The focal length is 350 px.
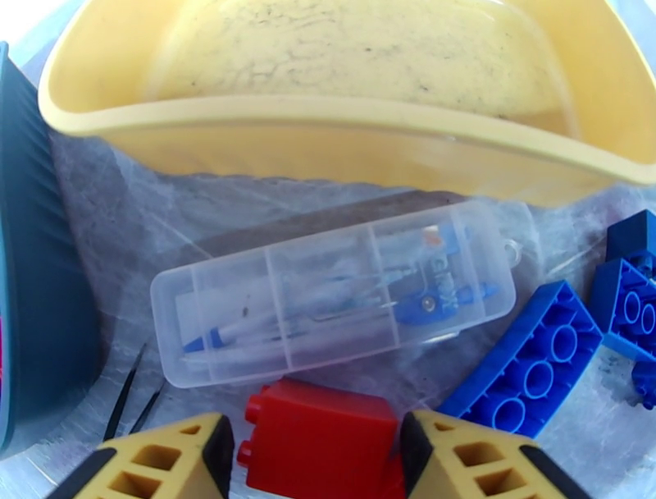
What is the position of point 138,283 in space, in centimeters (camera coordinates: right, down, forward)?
(-7.5, 1.1, 12.9)

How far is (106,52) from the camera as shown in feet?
0.351

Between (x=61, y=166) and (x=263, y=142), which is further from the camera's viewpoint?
(x=61, y=166)

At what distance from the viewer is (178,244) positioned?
0.428 feet

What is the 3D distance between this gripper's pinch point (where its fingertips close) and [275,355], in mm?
29

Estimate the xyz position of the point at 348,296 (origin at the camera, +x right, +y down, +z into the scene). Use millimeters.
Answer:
(9, 12, 107)

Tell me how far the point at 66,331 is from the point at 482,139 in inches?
5.50

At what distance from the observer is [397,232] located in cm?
11.0

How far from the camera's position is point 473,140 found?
0.065 metres

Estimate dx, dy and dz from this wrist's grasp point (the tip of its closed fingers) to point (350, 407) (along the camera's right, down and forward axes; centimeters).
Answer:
(0.7, -0.5, 0.4)

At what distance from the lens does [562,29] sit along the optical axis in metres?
0.116

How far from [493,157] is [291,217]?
0.076 m

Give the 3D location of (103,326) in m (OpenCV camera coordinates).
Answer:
(-0.094, 0.030, 0.126)

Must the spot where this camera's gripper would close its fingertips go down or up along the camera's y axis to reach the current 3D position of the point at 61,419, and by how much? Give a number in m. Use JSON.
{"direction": "down", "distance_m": 0.025}

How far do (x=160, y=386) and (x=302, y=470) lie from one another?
0.069 m

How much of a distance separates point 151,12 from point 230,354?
0.174 meters

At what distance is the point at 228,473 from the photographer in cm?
8.3

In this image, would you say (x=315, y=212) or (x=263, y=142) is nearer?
(x=263, y=142)

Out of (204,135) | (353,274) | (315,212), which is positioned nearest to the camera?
(204,135)

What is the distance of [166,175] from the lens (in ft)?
0.448

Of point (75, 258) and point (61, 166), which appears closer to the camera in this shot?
point (75, 258)

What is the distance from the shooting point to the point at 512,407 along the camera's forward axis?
9.2 centimetres

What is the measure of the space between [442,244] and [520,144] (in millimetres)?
51

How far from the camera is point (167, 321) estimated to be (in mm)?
109

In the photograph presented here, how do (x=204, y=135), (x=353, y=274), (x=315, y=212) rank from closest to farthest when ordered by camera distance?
1. (x=204, y=135)
2. (x=353, y=274)
3. (x=315, y=212)

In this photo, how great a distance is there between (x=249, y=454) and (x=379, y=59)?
0.163 m

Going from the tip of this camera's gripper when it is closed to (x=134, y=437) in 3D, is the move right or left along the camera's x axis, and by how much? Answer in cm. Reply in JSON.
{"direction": "left", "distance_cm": 4.8}
